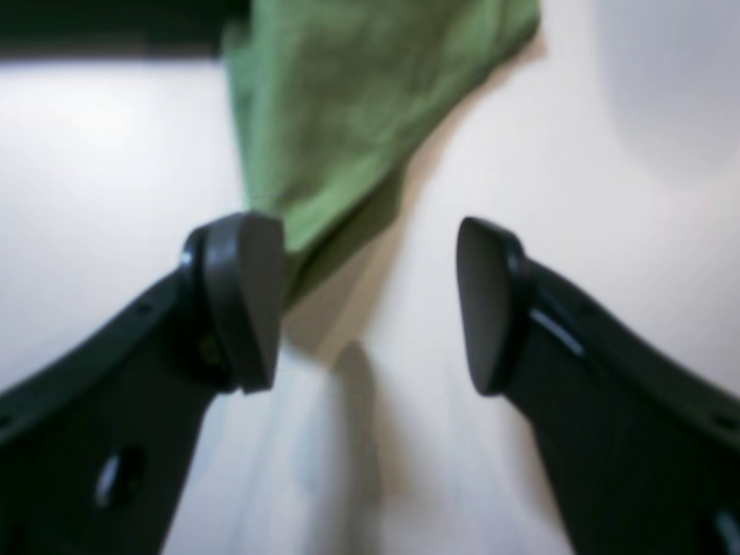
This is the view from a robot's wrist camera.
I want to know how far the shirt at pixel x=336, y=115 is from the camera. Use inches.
Approx. 6.5 inches
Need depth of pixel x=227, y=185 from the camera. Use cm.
Approx. 15.5 centimetres
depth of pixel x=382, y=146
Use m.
Approx. 0.168 metres
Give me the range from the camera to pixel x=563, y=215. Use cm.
Approx. 17.8 centimetres
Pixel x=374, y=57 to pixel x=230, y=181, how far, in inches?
Approx. 3.1 inches
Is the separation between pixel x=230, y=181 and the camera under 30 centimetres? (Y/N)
Y
